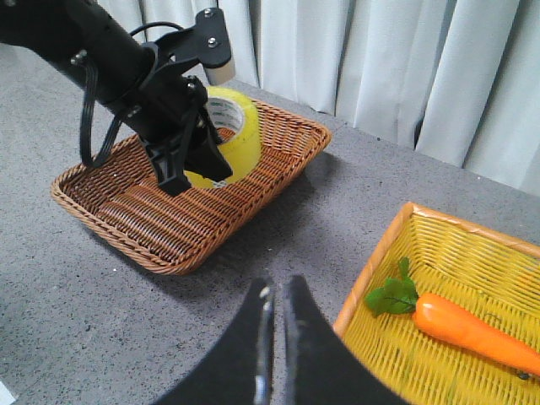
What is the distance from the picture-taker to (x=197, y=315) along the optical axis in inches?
18.01

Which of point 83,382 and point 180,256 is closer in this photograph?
point 83,382

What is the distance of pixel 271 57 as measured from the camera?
775 mm

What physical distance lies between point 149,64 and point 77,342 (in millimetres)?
301

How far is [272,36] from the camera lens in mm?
743

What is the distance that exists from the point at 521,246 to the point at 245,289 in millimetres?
304

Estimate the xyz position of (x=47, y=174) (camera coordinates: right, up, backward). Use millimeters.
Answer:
(-347, 30, -640)

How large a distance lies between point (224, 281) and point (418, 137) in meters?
0.40

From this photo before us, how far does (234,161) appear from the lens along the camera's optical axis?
16.36 inches

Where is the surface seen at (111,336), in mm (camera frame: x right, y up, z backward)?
(-170, -150, -439)

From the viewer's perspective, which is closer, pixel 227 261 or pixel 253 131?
pixel 253 131

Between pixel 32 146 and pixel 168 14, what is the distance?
1.339 ft

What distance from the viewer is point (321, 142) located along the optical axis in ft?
1.92

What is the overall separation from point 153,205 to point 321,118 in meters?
0.35

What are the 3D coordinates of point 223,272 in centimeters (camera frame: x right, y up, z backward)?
(-6.1, -9.6, -49.9)

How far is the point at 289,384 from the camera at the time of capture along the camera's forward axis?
0.07 meters

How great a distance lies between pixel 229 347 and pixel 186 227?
18.58 inches

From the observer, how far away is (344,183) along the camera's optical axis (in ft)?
2.05

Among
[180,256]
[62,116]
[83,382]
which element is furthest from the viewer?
[62,116]

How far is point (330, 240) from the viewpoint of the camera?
540mm

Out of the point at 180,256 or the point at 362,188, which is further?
the point at 362,188

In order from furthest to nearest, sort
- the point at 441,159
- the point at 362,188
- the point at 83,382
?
the point at 441,159 → the point at 362,188 → the point at 83,382

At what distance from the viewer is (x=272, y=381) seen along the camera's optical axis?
0.09m
